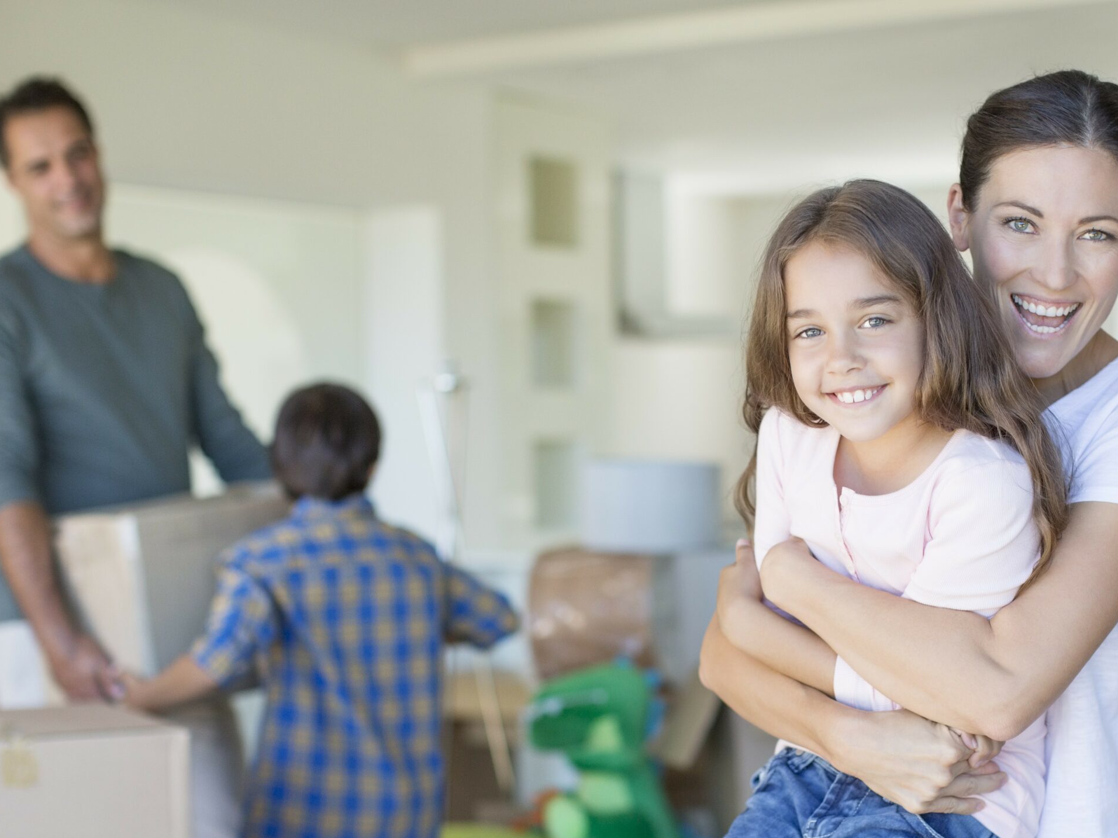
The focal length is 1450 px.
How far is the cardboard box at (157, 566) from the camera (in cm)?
215.0
